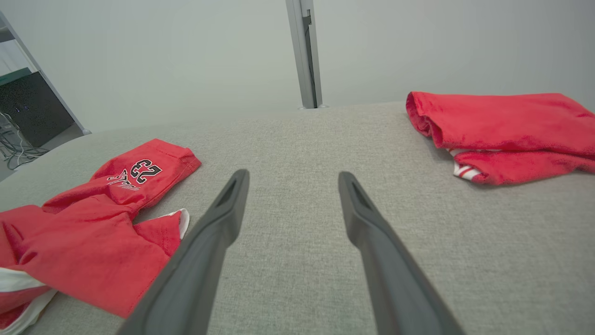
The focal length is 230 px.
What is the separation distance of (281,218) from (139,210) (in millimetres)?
166

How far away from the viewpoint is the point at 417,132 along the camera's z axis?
28.7cm

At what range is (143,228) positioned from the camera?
208 mm

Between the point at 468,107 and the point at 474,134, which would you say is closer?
the point at 474,134

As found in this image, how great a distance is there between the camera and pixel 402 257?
2.62 inches

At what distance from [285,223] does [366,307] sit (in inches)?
3.59

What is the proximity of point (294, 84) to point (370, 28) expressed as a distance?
243 millimetres

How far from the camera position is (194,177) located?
28.4 centimetres

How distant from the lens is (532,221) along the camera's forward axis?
0.559 feet

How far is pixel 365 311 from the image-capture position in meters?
0.144

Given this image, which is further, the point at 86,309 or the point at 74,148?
the point at 74,148

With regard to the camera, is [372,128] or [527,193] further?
[372,128]

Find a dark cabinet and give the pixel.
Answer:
(32, 107)

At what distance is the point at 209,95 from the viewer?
0.744 m

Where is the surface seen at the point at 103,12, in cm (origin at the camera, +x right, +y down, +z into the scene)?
(-56.6, -44.7, 63.8)

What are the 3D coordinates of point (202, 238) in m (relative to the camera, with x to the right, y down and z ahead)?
(-0.029, 0.023, 0.070)

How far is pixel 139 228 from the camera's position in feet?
0.684

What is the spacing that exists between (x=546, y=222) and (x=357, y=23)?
0.554 m
